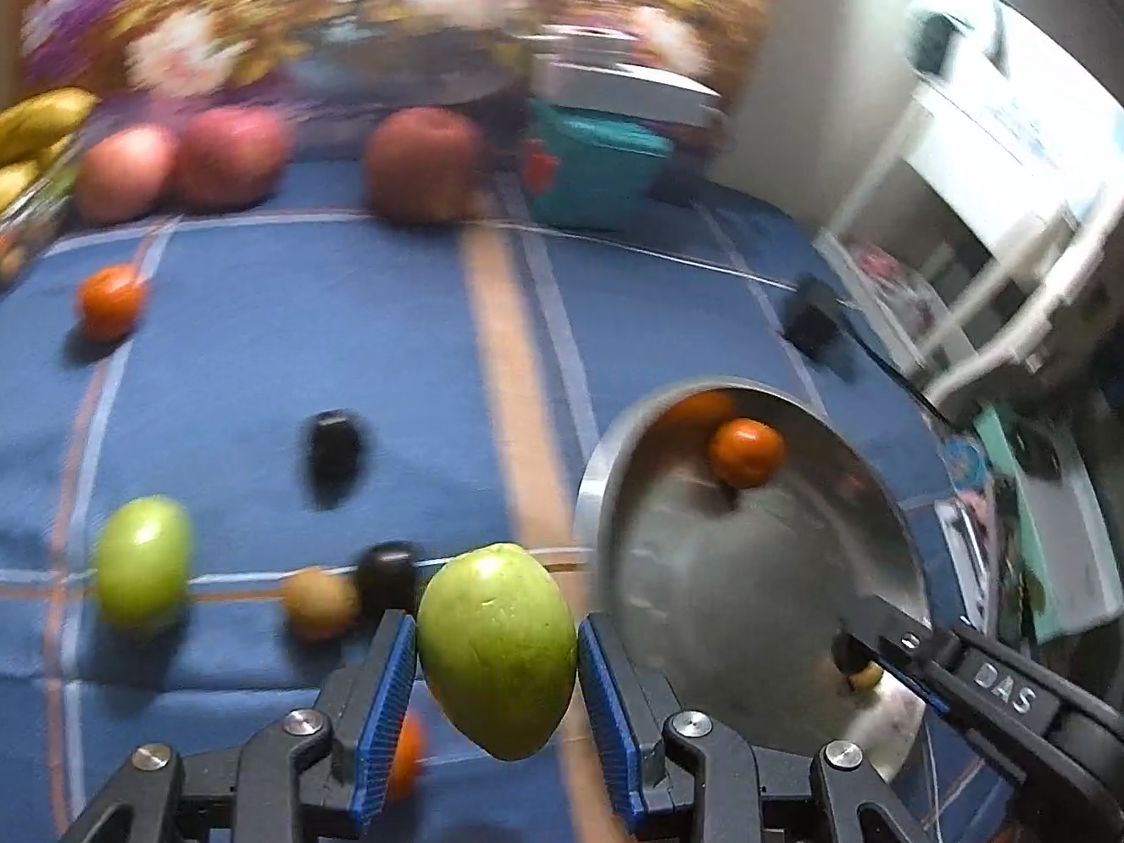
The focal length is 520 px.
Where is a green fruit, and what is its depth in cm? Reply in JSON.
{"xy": [492, 622], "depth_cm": 10.5}
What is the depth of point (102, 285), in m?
0.192
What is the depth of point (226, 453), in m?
0.202
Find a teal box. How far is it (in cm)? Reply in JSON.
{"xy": [587, 167], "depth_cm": 29.1}
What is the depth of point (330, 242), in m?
0.273
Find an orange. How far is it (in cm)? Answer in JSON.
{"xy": [742, 450], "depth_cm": 23.8}
